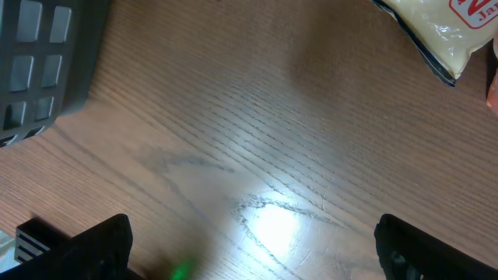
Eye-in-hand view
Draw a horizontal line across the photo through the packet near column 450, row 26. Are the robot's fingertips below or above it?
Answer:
below
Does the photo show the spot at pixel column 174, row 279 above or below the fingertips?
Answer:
below
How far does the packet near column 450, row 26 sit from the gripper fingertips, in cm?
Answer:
14.6
